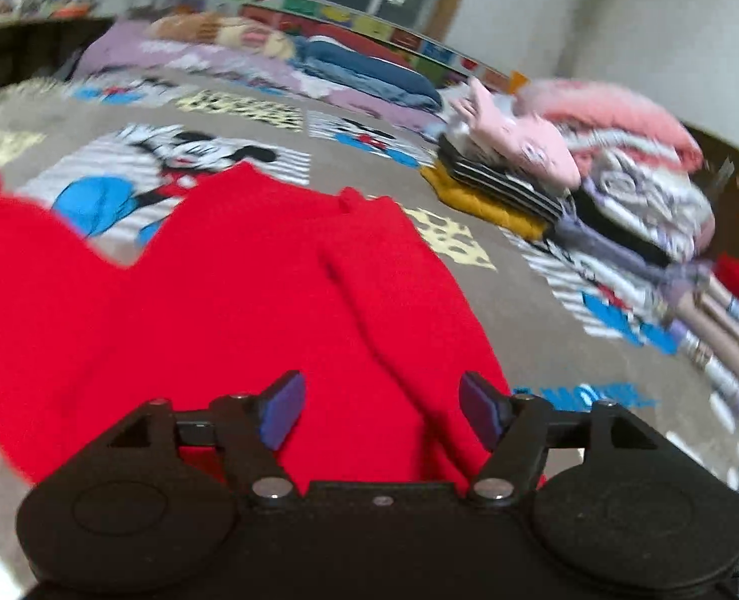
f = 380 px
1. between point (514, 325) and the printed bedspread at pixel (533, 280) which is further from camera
the printed bedspread at pixel (533, 280)
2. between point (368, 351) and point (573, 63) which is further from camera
point (573, 63)
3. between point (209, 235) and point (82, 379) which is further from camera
point (209, 235)
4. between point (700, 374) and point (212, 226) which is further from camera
point (700, 374)
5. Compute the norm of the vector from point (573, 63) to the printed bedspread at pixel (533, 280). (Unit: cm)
around 187.0 centimeters
